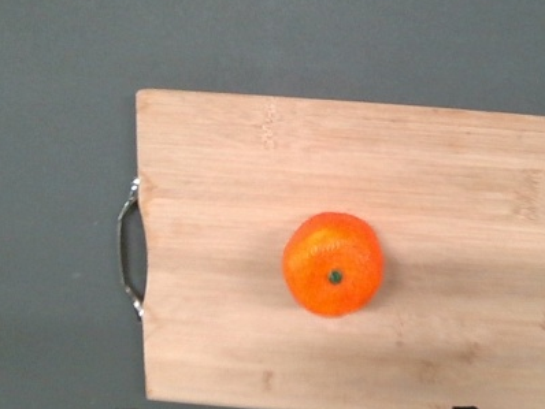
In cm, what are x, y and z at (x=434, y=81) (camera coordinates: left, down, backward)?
(-11.2, -8.5, -36.1)

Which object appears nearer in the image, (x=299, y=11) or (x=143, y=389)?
(x=299, y=11)

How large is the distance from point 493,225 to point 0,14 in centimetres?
37.2

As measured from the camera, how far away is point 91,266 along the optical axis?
1.384 ft

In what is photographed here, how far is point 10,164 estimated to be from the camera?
414mm

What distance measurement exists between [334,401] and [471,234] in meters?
0.17

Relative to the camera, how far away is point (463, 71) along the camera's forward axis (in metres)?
0.36

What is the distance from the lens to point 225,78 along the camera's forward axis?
1.249ft

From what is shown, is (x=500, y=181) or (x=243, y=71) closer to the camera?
(x=500, y=181)

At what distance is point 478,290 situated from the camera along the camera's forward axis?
1.222ft

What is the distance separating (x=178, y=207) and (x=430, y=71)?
20.1 cm

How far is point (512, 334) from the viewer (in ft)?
1.23

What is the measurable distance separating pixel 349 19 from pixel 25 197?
0.886 ft

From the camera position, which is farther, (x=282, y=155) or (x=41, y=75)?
(x=41, y=75)

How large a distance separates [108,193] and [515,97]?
300 mm

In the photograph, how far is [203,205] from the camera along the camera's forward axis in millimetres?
389

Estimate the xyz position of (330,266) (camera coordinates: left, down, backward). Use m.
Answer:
(-0.036, 0.038, -0.327)

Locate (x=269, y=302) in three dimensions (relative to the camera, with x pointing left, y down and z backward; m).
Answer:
(0.002, 0.074, -0.398)

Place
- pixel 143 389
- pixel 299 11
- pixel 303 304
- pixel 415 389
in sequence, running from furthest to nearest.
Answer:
pixel 143 389
pixel 415 389
pixel 299 11
pixel 303 304

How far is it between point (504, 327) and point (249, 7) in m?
0.29

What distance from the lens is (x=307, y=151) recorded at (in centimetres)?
37.0

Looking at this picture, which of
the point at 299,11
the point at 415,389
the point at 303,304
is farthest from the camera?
the point at 415,389

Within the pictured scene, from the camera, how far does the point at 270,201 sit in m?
0.38
